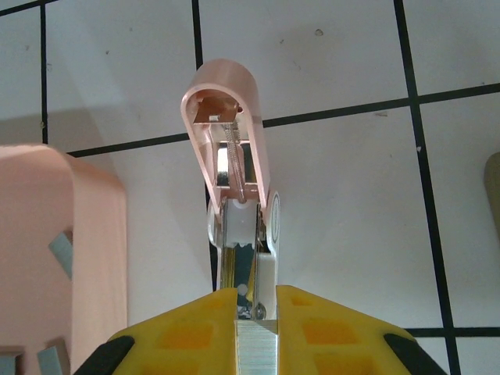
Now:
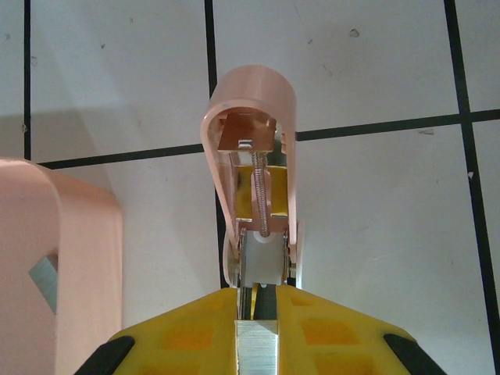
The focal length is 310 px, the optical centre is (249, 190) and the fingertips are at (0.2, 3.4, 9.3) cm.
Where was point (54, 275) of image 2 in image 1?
[69, 248]
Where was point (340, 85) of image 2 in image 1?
[308, 77]
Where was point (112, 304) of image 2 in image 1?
[118, 269]
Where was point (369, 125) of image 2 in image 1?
[333, 110]
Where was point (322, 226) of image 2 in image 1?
[294, 198]
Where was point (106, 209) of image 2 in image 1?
[112, 191]
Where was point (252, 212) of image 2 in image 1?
[230, 181]
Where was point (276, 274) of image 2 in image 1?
[252, 236]
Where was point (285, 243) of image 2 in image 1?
[258, 207]
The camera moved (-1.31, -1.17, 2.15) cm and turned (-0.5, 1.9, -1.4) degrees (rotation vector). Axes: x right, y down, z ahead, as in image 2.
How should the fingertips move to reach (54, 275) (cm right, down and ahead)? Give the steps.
In image 1: (69, 248)
Lens distortion: small
Without the rotation = (69, 248) rotated by (0.5, -1.9, 1.4) degrees = (54, 242)
Parallax in y = 242 − 275 = -33 px
Pixels from centre = 242 − 190 = 52 px
Depth = (focal length × move down − pixels from centre × move ahead) ÷ parallax = (310 × (-1.17) − 52 × 2.15) ÷ (-33) = (-362.7 − 111.8) ÷ (-33) = -474.5 ÷ (-33) = 14.4 cm
Right of the camera ≈ -9.2 cm
Down from the camera ≈ 4.0 cm
Offset = (right, down, depth) − fingertips = (-9.2, 4.0, 14.4) − (0.2, 3.4, 9.3) = (-9.4, 0.6, 5.1) cm
Would closing now pinch that exact spot? no
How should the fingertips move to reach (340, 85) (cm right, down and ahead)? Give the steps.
In image 1: (308, 77)
Lens distortion: small
Without the rotation = (308, 77) rotated by (0.5, -1.9, 1.4) degrees = (300, 76)
Parallax in x = 300 − 340 = -40 px
Pixels from centre = 300 − 249 = 51 px
Depth = (focal length × move right − pixels from centre × move ahead) ÷ parallax = (310 × (-1.31) − 51 × 2.15) ÷ (-40) = (-406.1 − 109.65) ÷ (-40) = -515.75 ÷ (-40) = 12.9 cm
Right of the camera = (x − centre x) × depth ÷ focal length = (340 − 249) × 12.9 ÷ 310 = 3.8 cm
Down from the camera = (y − centre y) × depth ÷ focal length = (85 − 190) × 12.9 ÷ 310 = -4.4 cm
Offset = (right, down, depth) − fingertips = (3.8, -4.4, 12.9) − (0.2, 3.4, 9.3) = (3.6, -7.8, 3.6) cm
Would closing now pinch that exact spot? no
